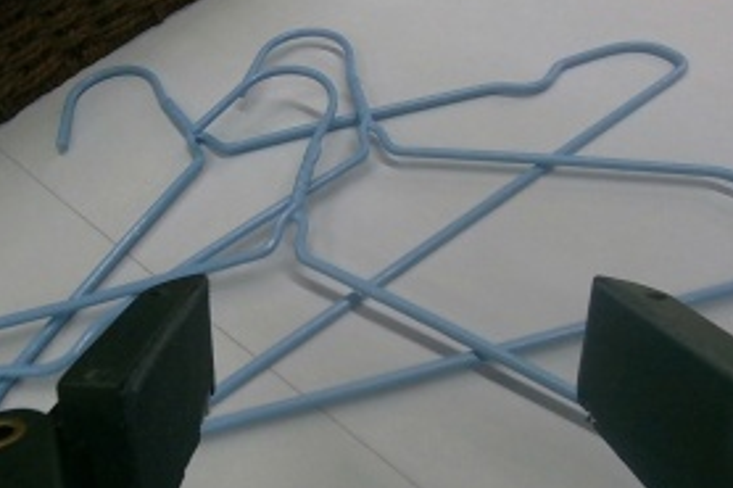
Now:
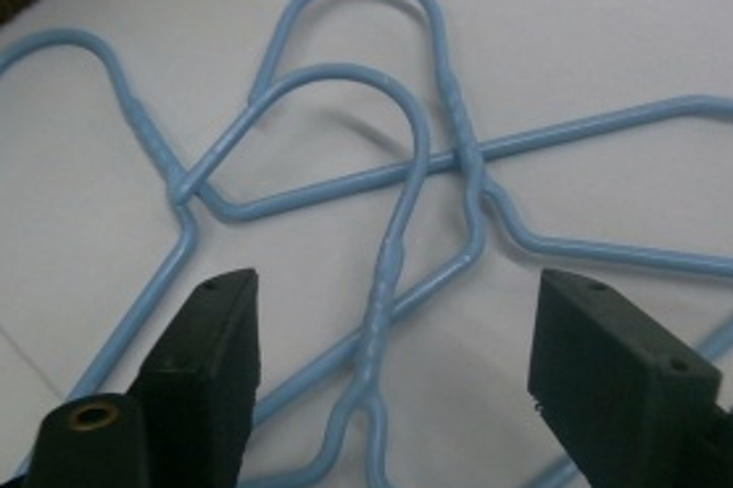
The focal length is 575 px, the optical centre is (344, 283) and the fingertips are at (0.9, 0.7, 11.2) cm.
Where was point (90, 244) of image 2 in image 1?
[137, 170]
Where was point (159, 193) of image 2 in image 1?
[181, 144]
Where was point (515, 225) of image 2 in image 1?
[388, 144]
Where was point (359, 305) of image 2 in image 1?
[291, 186]
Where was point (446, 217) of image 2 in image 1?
[349, 146]
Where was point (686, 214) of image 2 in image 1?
[488, 137]
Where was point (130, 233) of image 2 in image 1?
[161, 165]
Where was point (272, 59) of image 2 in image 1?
[253, 75]
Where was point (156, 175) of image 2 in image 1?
[180, 135]
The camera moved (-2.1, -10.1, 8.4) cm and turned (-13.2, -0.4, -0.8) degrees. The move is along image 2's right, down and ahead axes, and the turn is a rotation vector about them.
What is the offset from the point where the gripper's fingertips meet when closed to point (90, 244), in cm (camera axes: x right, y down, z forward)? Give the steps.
Same point in image 1: (137, 170)
Lens distortion: small
Corrected for the turn = (137, 170) rotated by (13.2, 0.4, 0.8) degrees = (128, 20)
Disparity in y = 20 - 244 = -224 px
Pixels from centre = 20 - 283 = -263 px
Depth = (focal length × move down - pixels from centre × move ahead) / disparity = (575 × (-10.1) - (-263) × 8.4) / (-224) = (-5807.5 - (-2209.2)) / (-224) = -3598.3 / (-224) = 16.1 cm
Right of the camera = (x - centre x) × depth / focal length = (90 - 344) × 16.1 / 575 = -7.1 cm
Down from the camera = (y - centre y) × depth / focal length = (244 - 283) × 16.1 / 575 = -1.1 cm
From the fingertips = (right, down, depth) - fingertips = (-7.1, -1.1, 16.1) - (0.9, 0.7, 11.2) = (-8.0, -1.8, 4.9) cm
Would closing now pinch that exact spot? no
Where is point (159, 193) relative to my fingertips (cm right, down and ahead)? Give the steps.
Same point in image 1: (181, 144)
Lens distortion: small
Corrected for the turn = (181, 144) rotated by (13.2, 0.4, 0.8) degrees = (174, -9)
Disparity in y = -9 - 193 = -202 px
Pixels from centre = -9 - 283 = -292 px
Depth = (focal length × move down - pixels from centre × move ahead) / disparity = (575 × (-10.1) - (-292) × 8.4) / (-202) = (-5807.5 - (-2452.8)) / (-202) = -3354.7 / (-202) = 16.6 cm
Right of the camera = (x - centre x) × depth / focal length = (159 - 344) × 16.6 / 575 = -5.3 cm
Down from the camera = (y - centre y) × depth / focal length = (193 - 283) × 16.6 / 575 = -2.6 cm
From the fingertips = (right, down, depth) - fingertips = (-5.3, -2.6, 16.6) - (0.9, 0.7, 11.2) = (-6.2, -3.3, 5.4) cm
Would closing now pinch that exact spot? no
